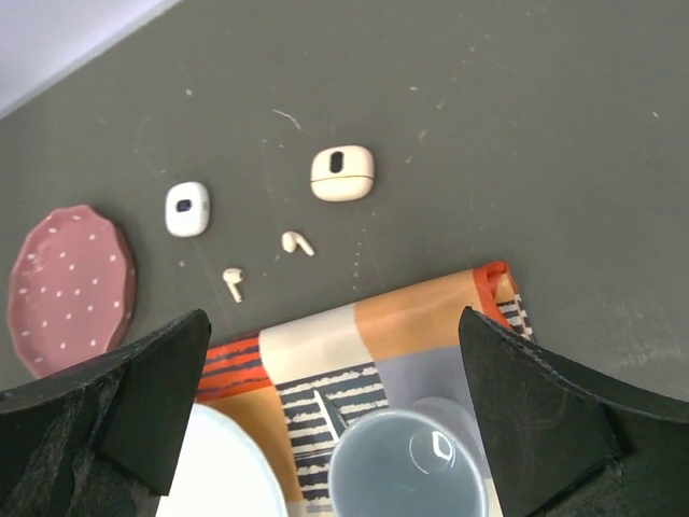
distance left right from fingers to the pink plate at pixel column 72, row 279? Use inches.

left by 12

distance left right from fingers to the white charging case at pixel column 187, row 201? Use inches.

left by 6

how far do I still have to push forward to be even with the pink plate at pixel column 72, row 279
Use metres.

0.21

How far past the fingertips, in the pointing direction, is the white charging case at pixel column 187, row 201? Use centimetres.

22

